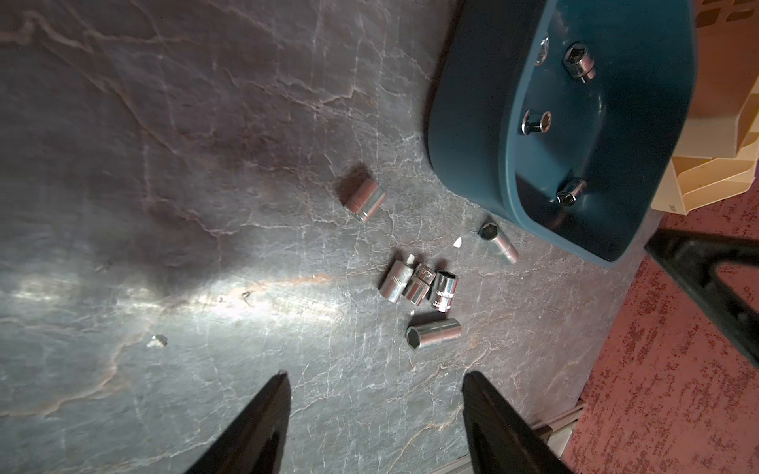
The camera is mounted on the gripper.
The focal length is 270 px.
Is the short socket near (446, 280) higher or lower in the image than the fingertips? higher
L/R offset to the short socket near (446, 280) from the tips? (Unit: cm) 5.2 to the right
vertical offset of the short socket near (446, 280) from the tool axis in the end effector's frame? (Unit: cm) 2.9 down
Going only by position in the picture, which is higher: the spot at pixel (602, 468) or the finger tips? the finger tips
